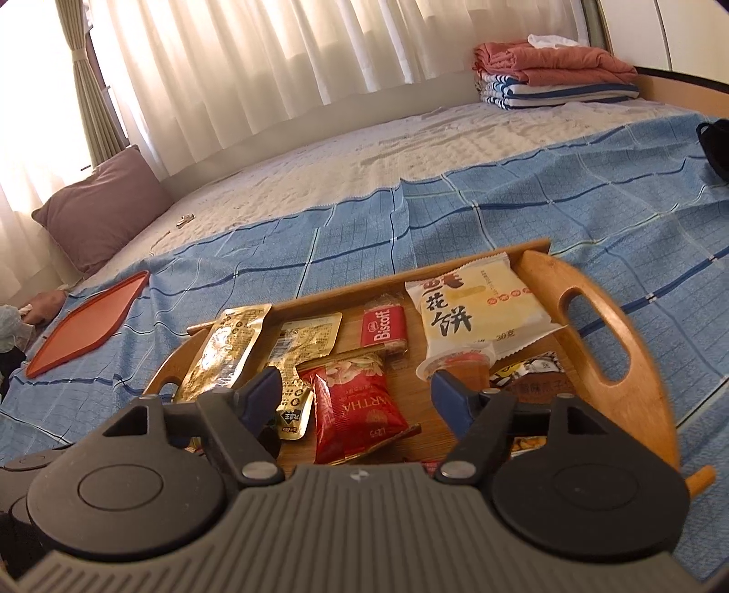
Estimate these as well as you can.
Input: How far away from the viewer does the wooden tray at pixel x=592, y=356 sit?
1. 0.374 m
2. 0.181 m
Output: 2. 0.181 m
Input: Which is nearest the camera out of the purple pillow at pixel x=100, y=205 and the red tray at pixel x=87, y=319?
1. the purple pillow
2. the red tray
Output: 2. the red tray
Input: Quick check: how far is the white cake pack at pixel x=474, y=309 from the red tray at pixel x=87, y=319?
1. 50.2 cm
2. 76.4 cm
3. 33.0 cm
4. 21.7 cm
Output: 2. 76.4 cm
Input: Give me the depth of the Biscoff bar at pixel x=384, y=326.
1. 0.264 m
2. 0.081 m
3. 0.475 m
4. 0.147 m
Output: 1. 0.264 m
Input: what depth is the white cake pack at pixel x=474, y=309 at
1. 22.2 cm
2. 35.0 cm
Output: 1. 22.2 cm
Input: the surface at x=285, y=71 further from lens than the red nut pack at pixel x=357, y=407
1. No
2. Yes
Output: 2. Yes
